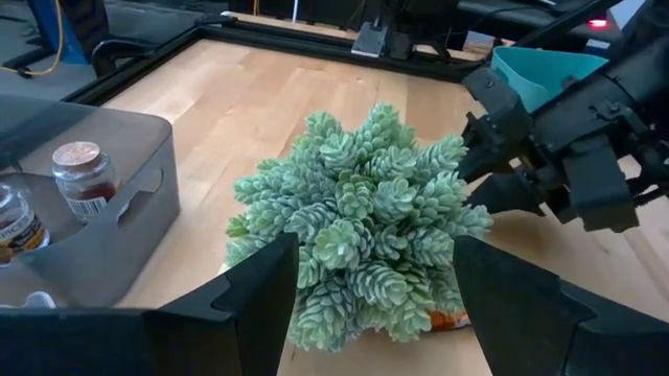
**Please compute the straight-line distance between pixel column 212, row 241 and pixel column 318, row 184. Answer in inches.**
6.2 in

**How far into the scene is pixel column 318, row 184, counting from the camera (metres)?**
0.175 m

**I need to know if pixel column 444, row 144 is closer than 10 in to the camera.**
Yes

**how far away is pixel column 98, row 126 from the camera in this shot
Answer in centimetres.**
27.5 cm

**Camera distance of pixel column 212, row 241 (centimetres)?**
28.9 cm

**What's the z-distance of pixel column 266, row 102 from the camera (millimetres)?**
470 mm

